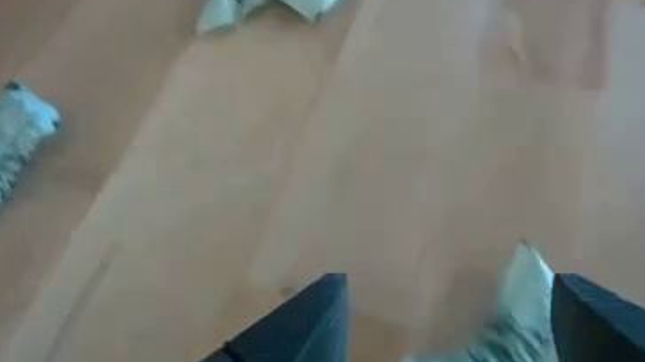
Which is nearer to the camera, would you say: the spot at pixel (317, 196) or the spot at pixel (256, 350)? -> spot at pixel (256, 350)
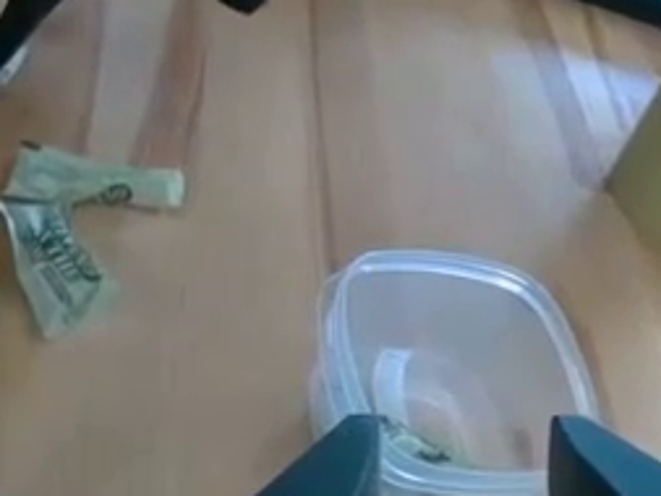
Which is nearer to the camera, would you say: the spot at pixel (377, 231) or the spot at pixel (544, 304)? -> spot at pixel (544, 304)
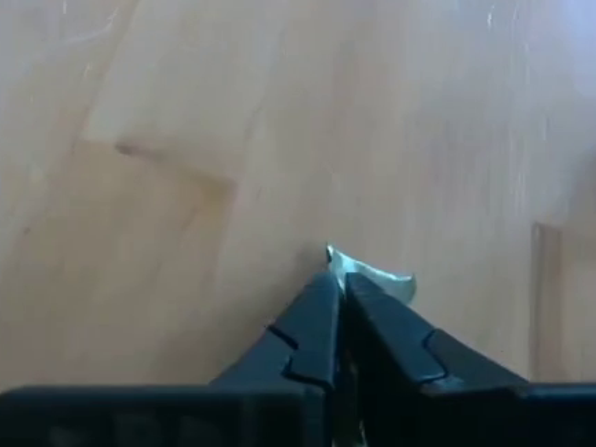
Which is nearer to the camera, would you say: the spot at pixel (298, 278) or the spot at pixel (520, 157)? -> spot at pixel (298, 278)
